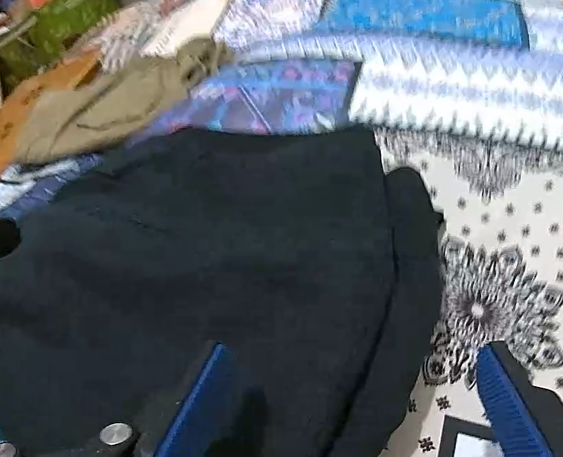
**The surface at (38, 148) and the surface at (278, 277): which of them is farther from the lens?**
Depth comparison of the surface at (38, 148) and the surface at (278, 277): the farther is the surface at (38, 148).

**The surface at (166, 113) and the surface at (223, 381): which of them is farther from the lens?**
Depth comparison of the surface at (166, 113) and the surface at (223, 381): the farther is the surface at (166, 113).

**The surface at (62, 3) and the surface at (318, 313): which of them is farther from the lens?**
Depth comparison of the surface at (62, 3) and the surface at (318, 313): the farther is the surface at (62, 3).

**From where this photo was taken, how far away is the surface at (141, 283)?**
The range from the camera to the surface at (141, 283) is 0.18 m.

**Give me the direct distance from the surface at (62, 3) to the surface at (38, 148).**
Straight-line distance, the surface at (62, 3) to the surface at (38, 148): 1.29 m.

